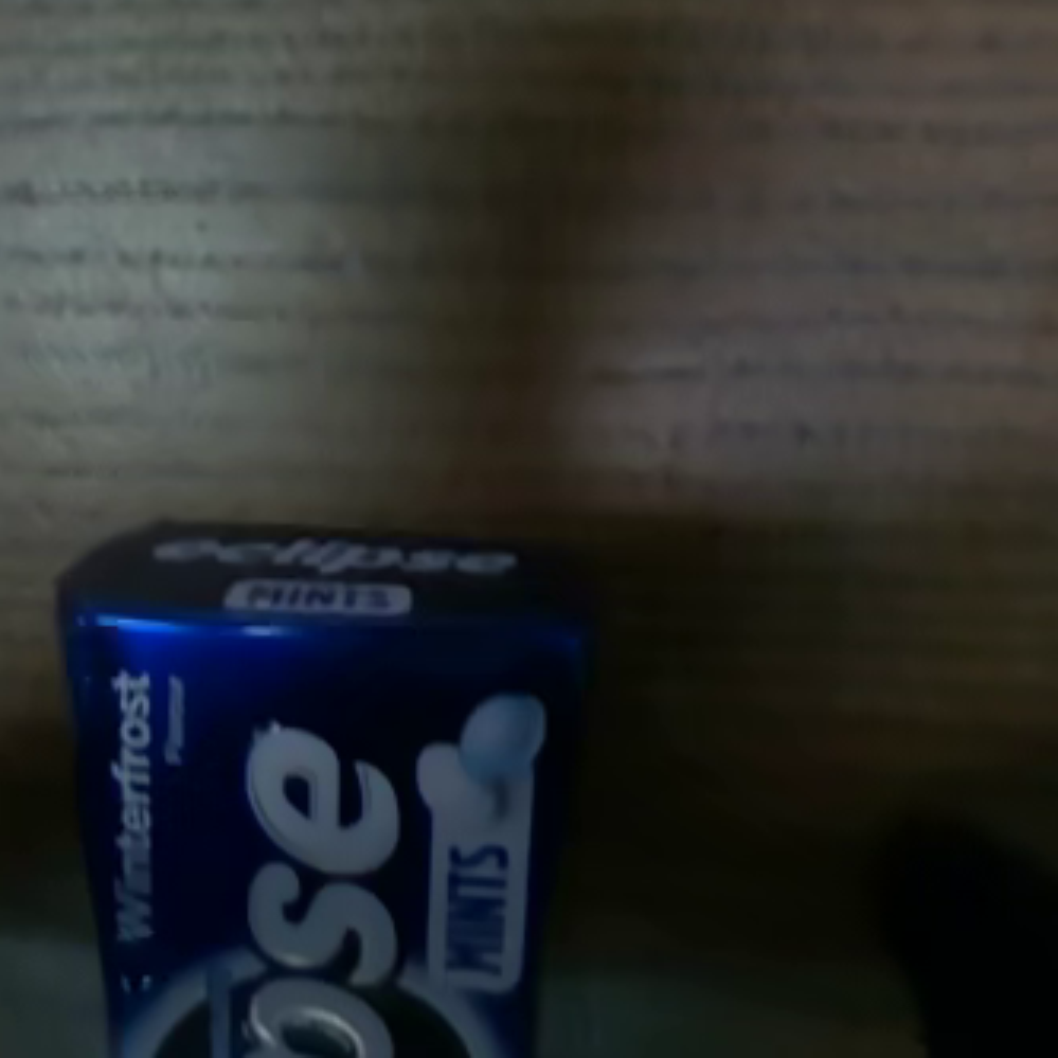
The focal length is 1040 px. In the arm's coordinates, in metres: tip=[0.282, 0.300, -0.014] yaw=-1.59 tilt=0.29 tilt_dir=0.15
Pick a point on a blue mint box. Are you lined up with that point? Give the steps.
Blue mint box: at (328, 757)
Going straight down, the gripper lands at: (420, 815)
Gap right in the picture ≈ -0.006 m
Gap up in the picture ≈ 0.017 m
Picture right, in the arm's axes = (cos(yaw), sin(yaw)) = (cos(-1.59), sin(-1.59)) = (-0.019, -1.000)
Picture up, in the arm's axes = (-sin(yaw), cos(yaw)) = (1.000, -0.019)
Move = gap right × picture right + gap up × picture up = -0.006 × (-0.019, -1.000) + 0.017 × (1.000, -0.019) = (0.017, 0.006) m
New position = tip + move = (0.282, 0.300) + (0.017, 0.006) = (0.299, 0.306) m
Length of the move = √(0.017² + 0.006²) = 0.018 m
Lined up (within 0.02 m)? 0.018 < 0.02, so yes
